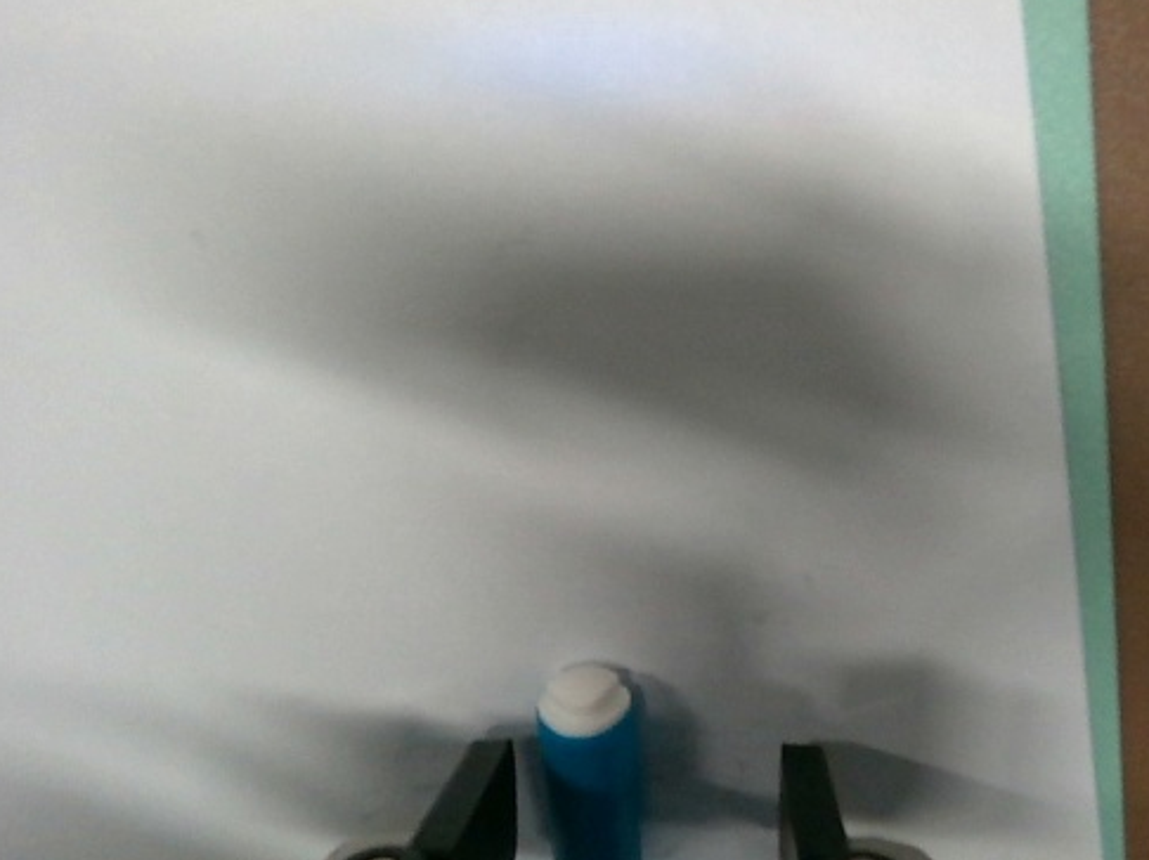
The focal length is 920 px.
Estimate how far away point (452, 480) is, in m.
0.147
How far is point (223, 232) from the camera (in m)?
0.137
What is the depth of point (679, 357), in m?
0.140
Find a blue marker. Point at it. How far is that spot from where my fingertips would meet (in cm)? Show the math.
Where the fingertips would meet: pixel (652, 798), depth ≈ 16.4 cm
Blue marker: pixel (594, 842), depth ≈ 15.0 cm
Forward = object depth - fingertip depth = 15.0 - 16.4 = -1.4 cm
Right of the fingertips ≈ -0.9 cm
Down from the fingertips ≈ 0.3 cm
Total distance = √(forward² + right² + down²) = √((-1.4)² + (-0.9)² + 0.3²) = 1.7 cm
